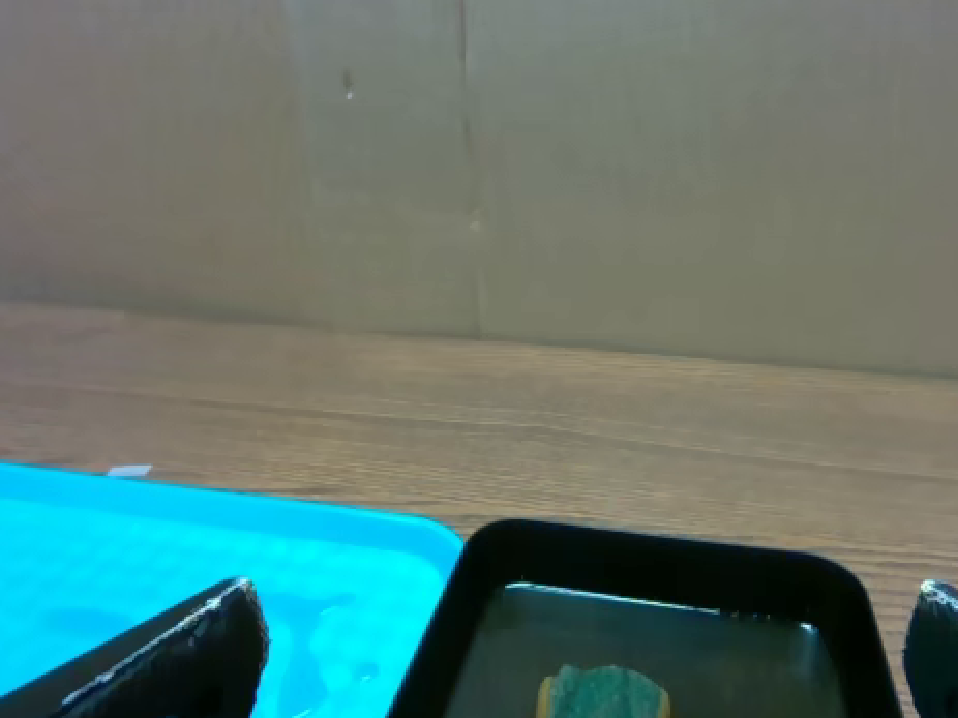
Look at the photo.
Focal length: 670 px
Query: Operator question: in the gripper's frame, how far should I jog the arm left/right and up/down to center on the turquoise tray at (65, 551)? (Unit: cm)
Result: Left 28.8 cm; down 17.3 cm
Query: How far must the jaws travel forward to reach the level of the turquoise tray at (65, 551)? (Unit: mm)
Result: Approx. 219 mm
